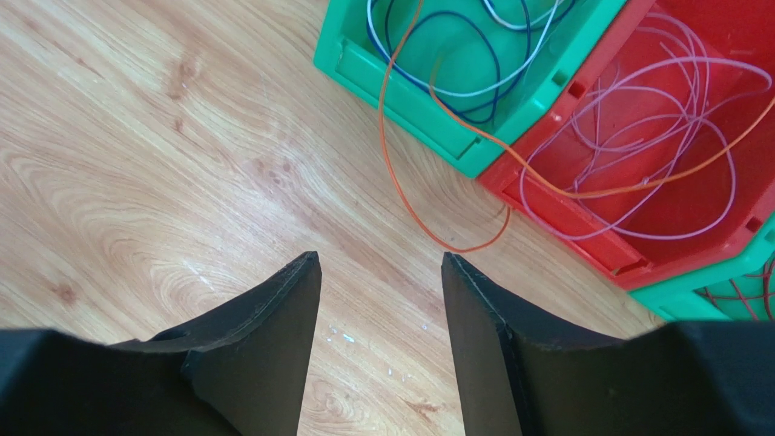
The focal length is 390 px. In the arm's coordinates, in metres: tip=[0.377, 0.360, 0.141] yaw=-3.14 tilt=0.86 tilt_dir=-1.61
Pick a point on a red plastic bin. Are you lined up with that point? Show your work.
Red plastic bin: pixel (636, 261)
Going straight down, the gripper lands at: (376, 238)
Offset right in the picture: about 0.152 m
Offset up in the picture: about -0.012 m
Picture right, in the arm's axes = (cos(yaw), sin(yaw)) = (cos(-3.14), sin(-3.14)) = (-1.000, -0.002)
Picture up, in the arm's axes = (-sin(yaw), cos(yaw)) = (0.002, -1.000)
Move = offset right * picture right + offset up * picture up = 0.152 * (-1.000, -0.002) + (-0.012) * (0.002, -1.000) = (-0.152, 0.012) m
Goal = tip + move = (0.377, 0.360) + (-0.152, 0.012) = (0.225, 0.372) m
Distance to move = sqrt((-0.152)^2 + 0.012^2) = 0.152 m
Lined up (within 0.02 m)? 0.152 >= 0.02, so no
